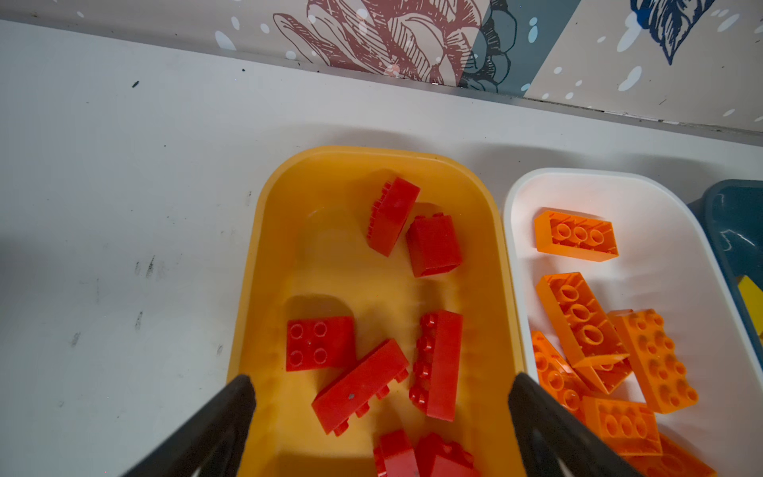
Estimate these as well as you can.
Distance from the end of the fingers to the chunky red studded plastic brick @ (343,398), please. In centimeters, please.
Around 9.0 centimeters, I'd say.
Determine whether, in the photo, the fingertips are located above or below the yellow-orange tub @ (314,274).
The fingertips appear below the yellow-orange tub @ (314,274) in the photo.
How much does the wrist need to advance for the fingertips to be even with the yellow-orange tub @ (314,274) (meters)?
0.123 meters along the approach axis.
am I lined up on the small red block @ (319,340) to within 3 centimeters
nope
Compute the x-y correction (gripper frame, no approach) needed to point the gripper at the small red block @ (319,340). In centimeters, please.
Go 4.1 centimeters left and 6.0 centimeters down.
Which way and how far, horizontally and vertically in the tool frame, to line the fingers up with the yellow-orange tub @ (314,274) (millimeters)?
You'd move 52 millimeters left and 40 millimeters down.
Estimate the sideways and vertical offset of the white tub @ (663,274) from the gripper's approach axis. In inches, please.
It's 9.4 inches right and 1.6 inches down in the gripper's frame.
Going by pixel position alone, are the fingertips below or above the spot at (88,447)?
The fingertips appear above the spot at (88,447) in the camera image.
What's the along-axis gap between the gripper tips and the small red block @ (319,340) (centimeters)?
Looks like 7.6 centimeters.
